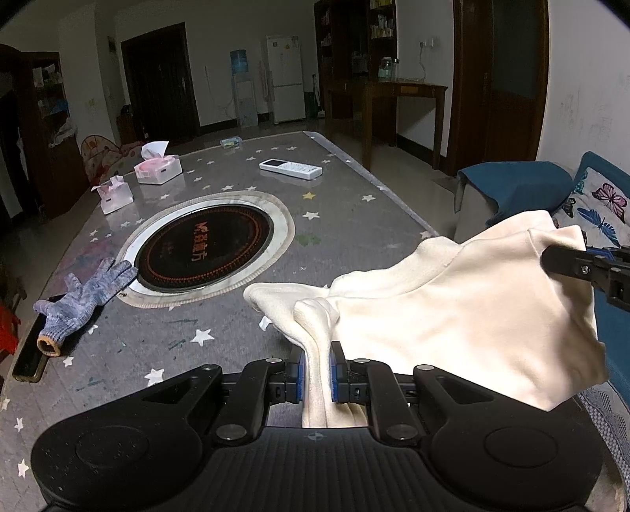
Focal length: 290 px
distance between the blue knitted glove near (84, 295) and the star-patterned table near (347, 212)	44cm.
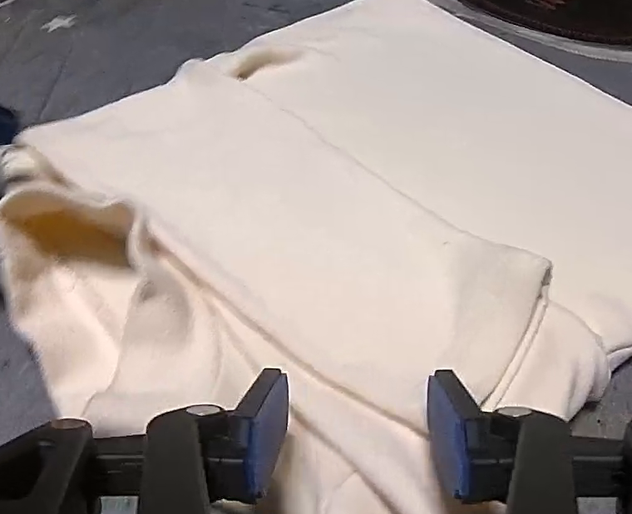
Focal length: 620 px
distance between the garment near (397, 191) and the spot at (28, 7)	38cm.
